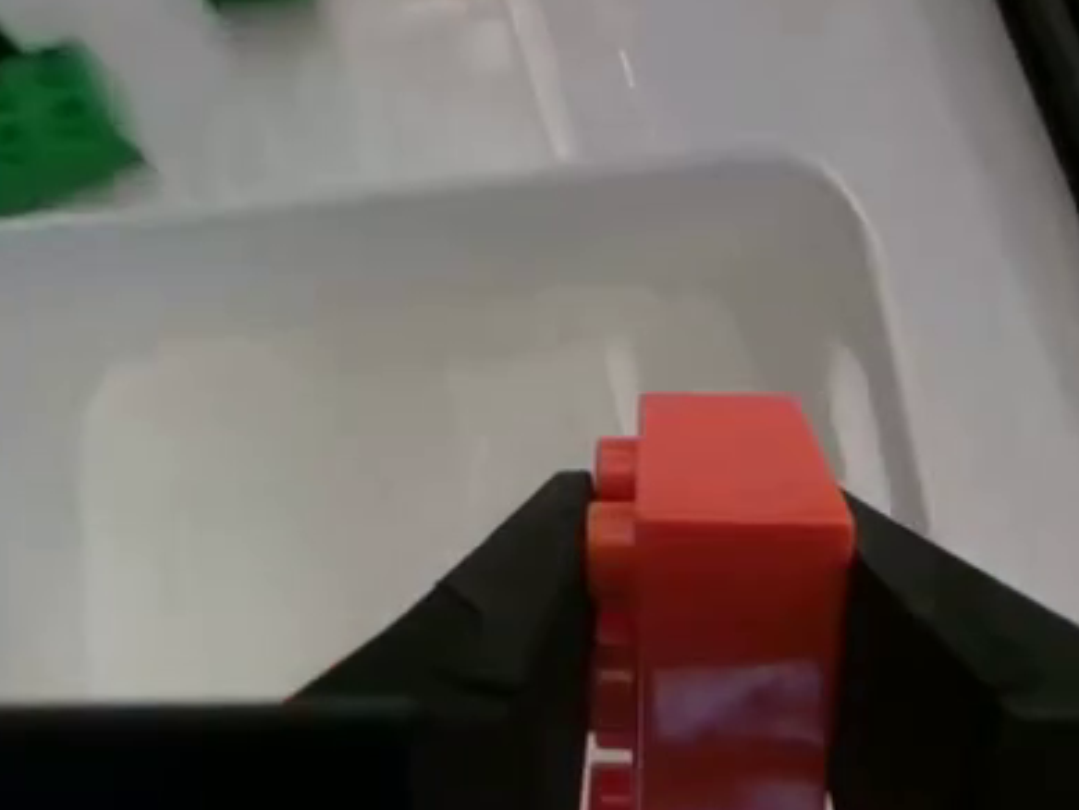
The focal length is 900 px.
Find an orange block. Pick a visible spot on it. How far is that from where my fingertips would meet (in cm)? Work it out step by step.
Where the fingertips would meet: at (688, 514), depth ≈ 10.9 cm
Orange block: at (719, 578), depth ≈ 8.0 cm
Ahead = object depth − fingertip depth = 8.0 − 10.9 = -2.9 cm
Right of the fingertips ≈ 0.0 cm
Down from the fingertips ≈ 0.1 cm
Straight-line distance = √(ahead² + right² + down²) = √((-2.9)² + 0.0² + 0.1²) = 2.9 cm
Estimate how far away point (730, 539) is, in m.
0.08
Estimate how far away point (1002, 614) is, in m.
0.07
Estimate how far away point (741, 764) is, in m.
0.09
